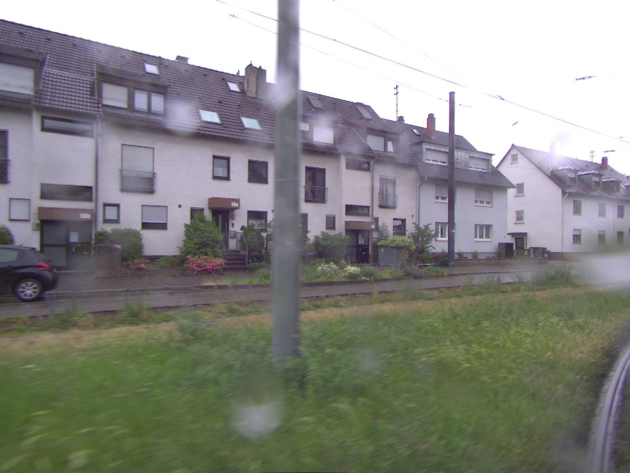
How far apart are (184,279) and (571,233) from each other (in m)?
39.0

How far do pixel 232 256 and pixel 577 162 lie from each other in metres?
45.6

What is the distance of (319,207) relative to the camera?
24.0 metres

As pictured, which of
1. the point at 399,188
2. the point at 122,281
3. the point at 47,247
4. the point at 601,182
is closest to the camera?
the point at 122,281

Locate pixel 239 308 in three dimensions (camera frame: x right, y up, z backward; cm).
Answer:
(-166, -152, -852)

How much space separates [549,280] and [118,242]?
17767mm

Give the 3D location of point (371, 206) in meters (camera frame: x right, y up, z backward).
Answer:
(3.69, 1.90, -25.60)

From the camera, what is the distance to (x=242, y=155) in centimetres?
2149

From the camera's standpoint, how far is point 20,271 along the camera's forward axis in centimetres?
1001

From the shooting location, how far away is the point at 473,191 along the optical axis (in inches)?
1248

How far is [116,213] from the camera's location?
60.1 feet

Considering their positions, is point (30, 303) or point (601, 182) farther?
point (601, 182)

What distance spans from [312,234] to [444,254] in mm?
8818

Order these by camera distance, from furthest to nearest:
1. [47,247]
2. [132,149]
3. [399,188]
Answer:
[399,188] > [132,149] > [47,247]

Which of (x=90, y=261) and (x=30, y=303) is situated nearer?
(x=30, y=303)

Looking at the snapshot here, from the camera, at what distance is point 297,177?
3855 millimetres

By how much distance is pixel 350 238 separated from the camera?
81.3ft

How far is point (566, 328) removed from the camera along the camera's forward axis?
19.5ft

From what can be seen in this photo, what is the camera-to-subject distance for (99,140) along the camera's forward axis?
17.9 m

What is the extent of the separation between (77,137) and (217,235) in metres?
7.32

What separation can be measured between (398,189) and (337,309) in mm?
20180

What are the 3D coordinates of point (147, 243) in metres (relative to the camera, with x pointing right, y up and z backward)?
(-8.22, -0.33, -18.94)
